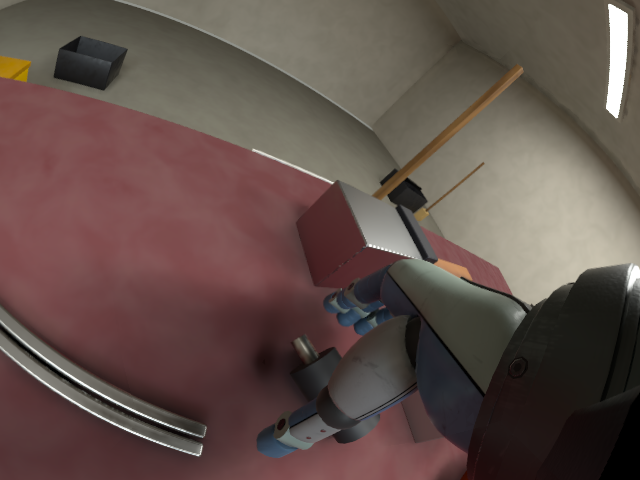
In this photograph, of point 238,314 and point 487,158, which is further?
point 487,158

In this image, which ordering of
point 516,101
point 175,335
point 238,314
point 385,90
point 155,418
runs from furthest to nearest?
point 385,90
point 516,101
point 238,314
point 175,335
point 155,418

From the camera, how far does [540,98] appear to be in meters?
3.106

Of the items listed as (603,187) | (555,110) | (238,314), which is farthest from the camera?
(555,110)

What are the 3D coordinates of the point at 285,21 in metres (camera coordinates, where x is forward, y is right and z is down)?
(3.581, -0.608, -3.851)

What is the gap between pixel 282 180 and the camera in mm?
313

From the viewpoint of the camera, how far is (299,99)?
366.5 cm

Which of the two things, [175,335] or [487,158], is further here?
[487,158]

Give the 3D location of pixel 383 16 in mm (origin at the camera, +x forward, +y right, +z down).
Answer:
(3803, 1231, -4332)

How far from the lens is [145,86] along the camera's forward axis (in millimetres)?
1496

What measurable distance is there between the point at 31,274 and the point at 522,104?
18.355 ft

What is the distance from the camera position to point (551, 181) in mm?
2997

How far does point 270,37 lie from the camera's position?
377.5cm

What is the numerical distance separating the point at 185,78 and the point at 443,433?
2.741m

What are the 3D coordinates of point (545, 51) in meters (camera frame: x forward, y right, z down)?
(2.055, 3.097, -2.589)

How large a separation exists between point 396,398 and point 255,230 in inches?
7.55

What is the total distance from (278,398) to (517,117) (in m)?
5.345

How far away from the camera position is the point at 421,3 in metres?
3.591

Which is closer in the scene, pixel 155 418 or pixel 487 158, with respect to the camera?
pixel 155 418

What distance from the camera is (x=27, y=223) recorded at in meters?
0.093

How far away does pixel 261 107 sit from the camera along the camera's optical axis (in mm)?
2556

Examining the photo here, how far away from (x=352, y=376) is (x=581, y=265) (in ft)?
14.660

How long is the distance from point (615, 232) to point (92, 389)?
15.668 feet
